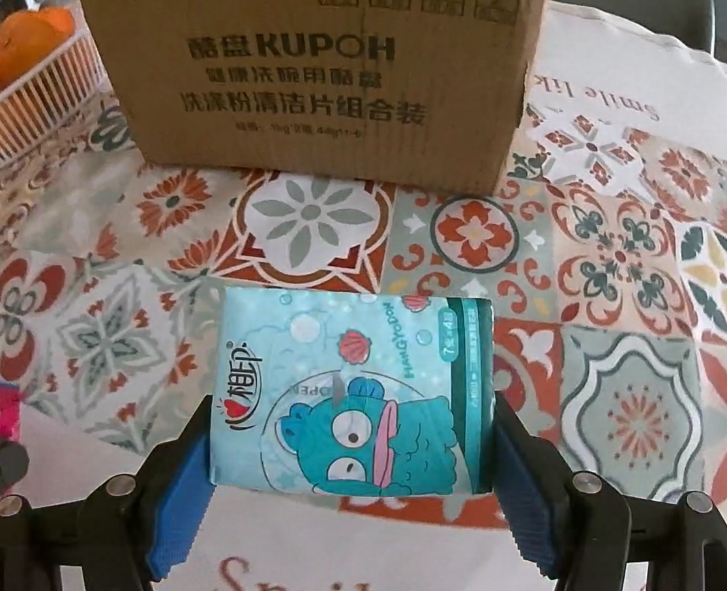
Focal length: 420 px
Prompt: What is the distance between the camera and point (x=61, y=501)?
[A] 6 inches
[B] 11 inches
Response: A

Prompt: What is the Euclidean distance between point (x=61, y=501) and point (x=680, y=132)?
[A] 15 inches
[B] 29 inches
[C] 10 inches
[D] 21 inches
Response: D

Prompt: What distance is point (x=133, y=505) from the camera at?
[A] 3 inches
[B] 2 inches
Response: A

Prompt: which is deeper point (x=229, y=559) or point (x=680, y=132)
[A] point (x=680, y=132)
[B] point (x=229, y=559)
Response: A

Prompt: What's the camera's distance to point (x=277, y=416)?
[A] 18 inches
[B] 4 inches
[C] 6 inches
[D] 11 inches
Response: B

Prompt: the depth at point (x=262, y=327)?
[A] 12 inches
[B] 8 inches
[C] 4 inches
[D] 6 inches
Response: C

